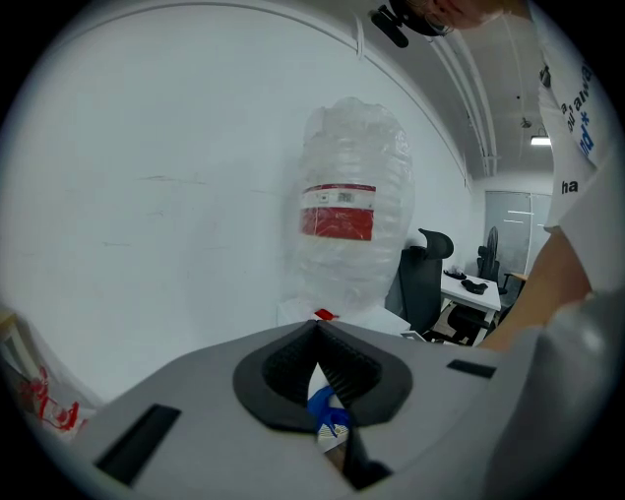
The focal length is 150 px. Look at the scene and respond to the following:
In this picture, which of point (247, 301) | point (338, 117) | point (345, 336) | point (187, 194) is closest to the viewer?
point (345, 336)

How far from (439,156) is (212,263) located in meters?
1.628

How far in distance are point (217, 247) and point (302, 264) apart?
0.212 m

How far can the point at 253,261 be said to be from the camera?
1.183 feet

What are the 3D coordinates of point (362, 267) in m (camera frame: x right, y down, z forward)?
(0.084, 0.029, 0.239)

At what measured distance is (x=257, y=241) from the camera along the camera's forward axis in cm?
35.8

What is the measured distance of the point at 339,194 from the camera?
0.736 ft

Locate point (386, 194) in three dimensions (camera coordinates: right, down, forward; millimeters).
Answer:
(120, -90, 218)

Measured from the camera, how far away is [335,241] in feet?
0.777

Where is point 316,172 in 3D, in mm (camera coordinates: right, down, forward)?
(7, -131, 234)

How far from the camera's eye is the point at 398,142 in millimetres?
197

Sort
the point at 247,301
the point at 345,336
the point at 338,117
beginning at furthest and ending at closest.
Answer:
the point at 247,301 → the point at 338,117 → the point at 345,336

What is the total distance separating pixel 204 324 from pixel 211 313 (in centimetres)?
4.2

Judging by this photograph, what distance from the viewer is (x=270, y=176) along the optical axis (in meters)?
0.346

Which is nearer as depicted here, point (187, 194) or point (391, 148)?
point (391, 148)

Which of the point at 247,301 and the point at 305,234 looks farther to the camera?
the point at 247,301

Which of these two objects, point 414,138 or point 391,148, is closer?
point 391,148

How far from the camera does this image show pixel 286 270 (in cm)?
40.6

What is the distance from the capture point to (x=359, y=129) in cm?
18.8

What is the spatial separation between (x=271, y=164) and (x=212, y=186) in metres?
0.154

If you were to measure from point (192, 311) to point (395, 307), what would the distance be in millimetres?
873

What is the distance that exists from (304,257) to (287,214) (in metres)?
0.164

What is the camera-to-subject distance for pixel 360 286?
250mm
